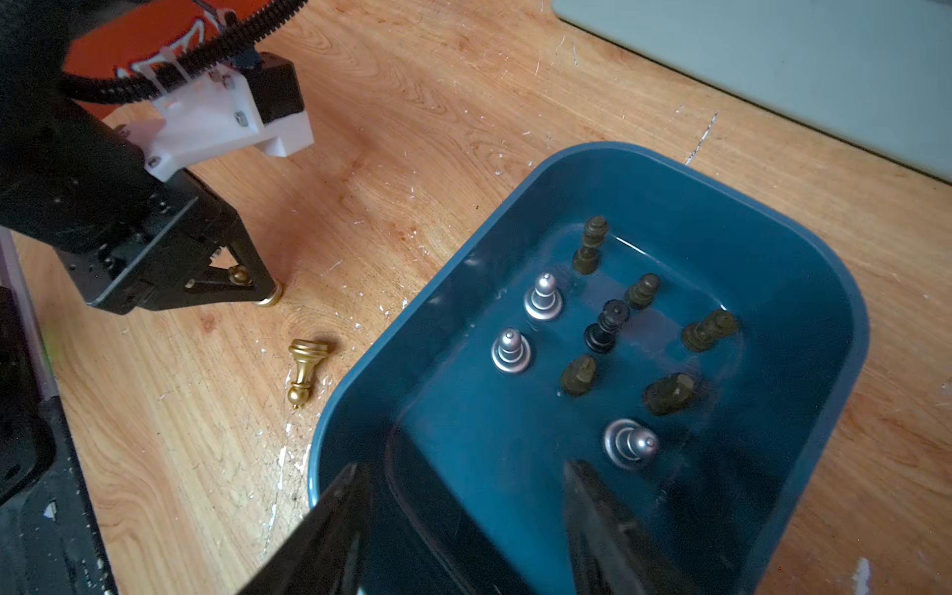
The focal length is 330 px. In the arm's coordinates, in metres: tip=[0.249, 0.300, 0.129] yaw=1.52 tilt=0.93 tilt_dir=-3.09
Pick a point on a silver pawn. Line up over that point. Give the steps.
Silver pawn: at (543, 298)
Going straight down, the gripper lands at: (494, 473)
Error right in the image ≈ 0.036 m
Error up in the image ≈ 0.096 m
Image right, in the arm's axes = (cos(yaw), sin(yaw)) = (cos(1.52), sin(1.52)) = (0.051, 0.999)
Image up, in the arm's axes = (-sin(yaw), cos(yaw)) = (-0.999, 0.051)
Move = error right × image right + error up × image up = 0.036 × (0.051, 0.999) + 0.096 × (-0.999, 0.051) = (-0.094, 0.041) m
New position = tip + move = (0.249, 0.300) + (-0.094, 0.041) = (0.155, 0.341) m
Distance to move = √((-0.094)² + 0.041²) = 0.103 m
Lined up already (within 0.02 m)? 0.103 ≥ 0.02, so no
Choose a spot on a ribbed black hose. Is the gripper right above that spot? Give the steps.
Ribbed black hose: at (203, 63)
Going straight down, the gripper lands at: (494, 473)
Error right in the image ≈ -0.118 m
Error up in the image ≈ 0.155 m
Image right, in the arm's axes = (cos(yaw), sin(yaw)) = (cos(1.52), sin(1.52)) = (0.051, 0.999)
Image up, in the arm's axes = (-sin(yaw), cos(yaw)) = (-0.999, 0.051)
Move = error right × image right + error up × image up = -0.118 × (0.051, 0.999) + 0.155 × (-0.999, 0.051) = (-0.161, -0.110) m
New position = tip + move = (0.249, 0.300) + (-0.161, -0.110) = (0.088, 0.190) m
Distance to move = √((-0.161)² + (-0.110)²) = 0.195 m
Lined up (within 0.02 m)? 0.195 ≥ 0.02, so no
